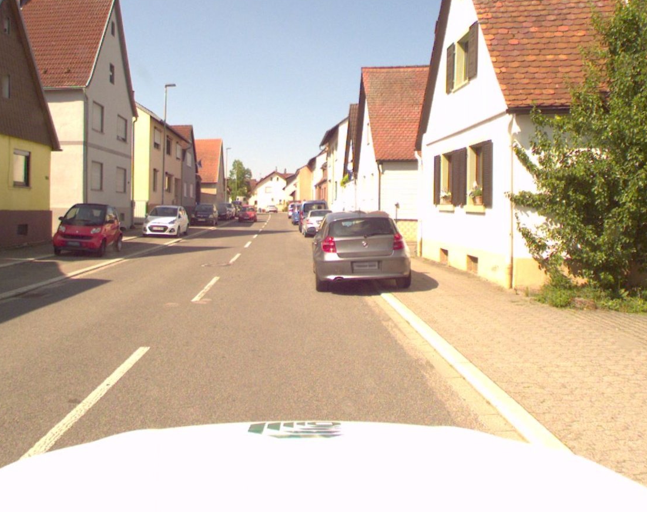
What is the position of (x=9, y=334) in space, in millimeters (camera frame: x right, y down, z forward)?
(-3885, 939, 6876)

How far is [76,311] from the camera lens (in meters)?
8.36

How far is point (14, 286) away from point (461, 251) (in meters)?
9.39

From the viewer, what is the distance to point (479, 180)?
41.7 feet

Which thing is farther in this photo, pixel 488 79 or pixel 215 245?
pixel 215 245

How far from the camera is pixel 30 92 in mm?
18651

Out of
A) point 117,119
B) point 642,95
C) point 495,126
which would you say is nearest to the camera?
point 642,95

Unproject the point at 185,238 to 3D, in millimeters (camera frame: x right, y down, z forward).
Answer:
(-6639, -893, 26842)

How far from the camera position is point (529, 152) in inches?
396

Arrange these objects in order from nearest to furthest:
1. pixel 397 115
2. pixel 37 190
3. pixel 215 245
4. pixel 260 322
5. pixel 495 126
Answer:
pixel 260 322, pixel 495 126, pixel 37 190, pixel 215 245, pixel 397 115

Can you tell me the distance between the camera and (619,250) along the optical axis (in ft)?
28.3

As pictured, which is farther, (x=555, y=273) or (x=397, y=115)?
(x=397, y=115)

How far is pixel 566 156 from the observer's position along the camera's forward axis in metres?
9.91

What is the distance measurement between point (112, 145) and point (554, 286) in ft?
79.9

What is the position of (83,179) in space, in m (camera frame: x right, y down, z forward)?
(-10.63, -3.35, 24.19)

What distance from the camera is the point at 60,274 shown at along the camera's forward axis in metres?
12.6

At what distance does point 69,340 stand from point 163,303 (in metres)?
2.53

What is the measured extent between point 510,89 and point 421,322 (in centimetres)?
500

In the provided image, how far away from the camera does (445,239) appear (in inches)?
579

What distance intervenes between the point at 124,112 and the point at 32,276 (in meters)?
20.4

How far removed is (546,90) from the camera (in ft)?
32.6

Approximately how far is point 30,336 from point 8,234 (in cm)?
1290

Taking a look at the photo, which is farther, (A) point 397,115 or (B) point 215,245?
(A) point 397,115
